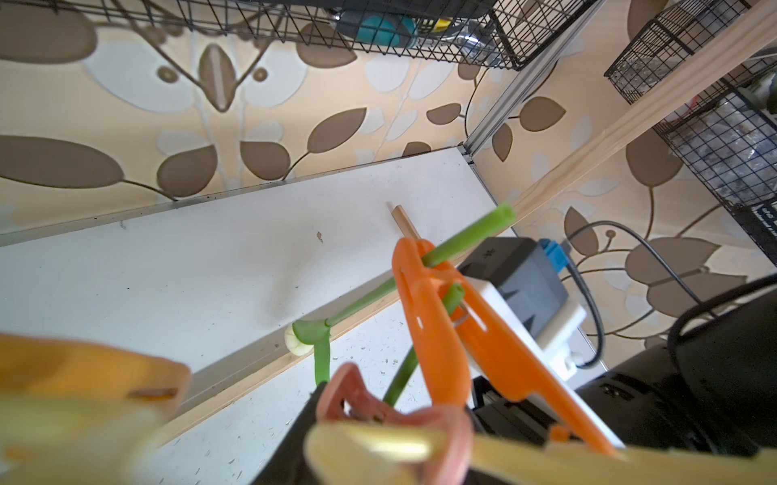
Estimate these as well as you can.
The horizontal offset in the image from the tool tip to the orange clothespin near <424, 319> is 11 mm to the right.
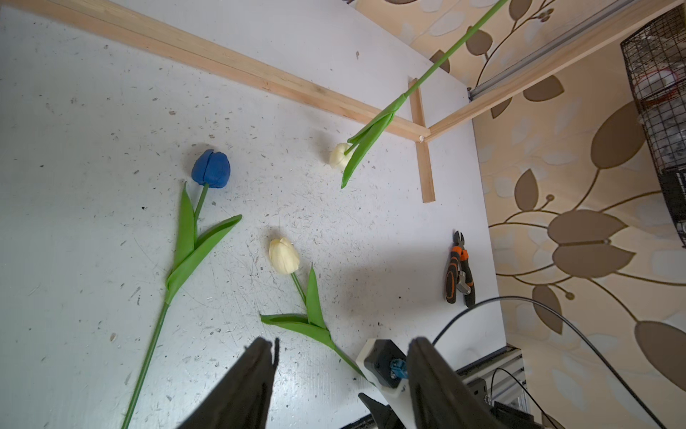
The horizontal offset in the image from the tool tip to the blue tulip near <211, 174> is 146 mm to the left.
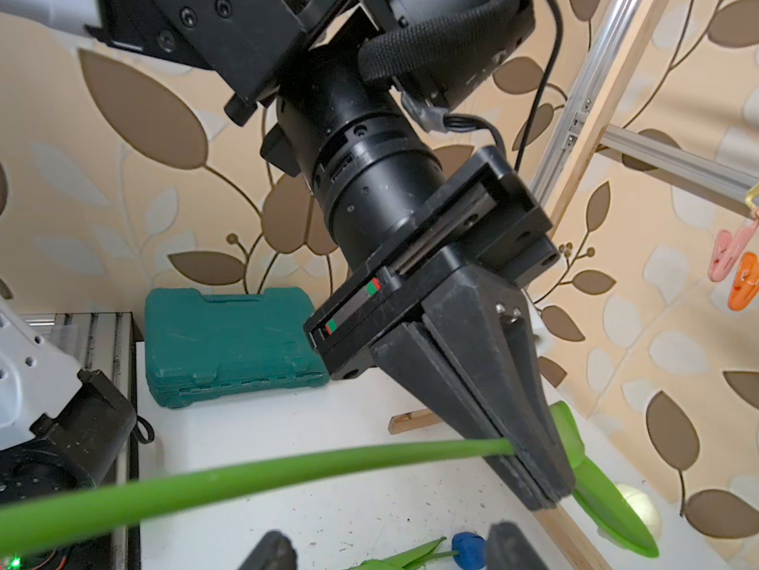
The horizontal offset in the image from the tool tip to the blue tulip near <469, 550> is 92 mm to the right.
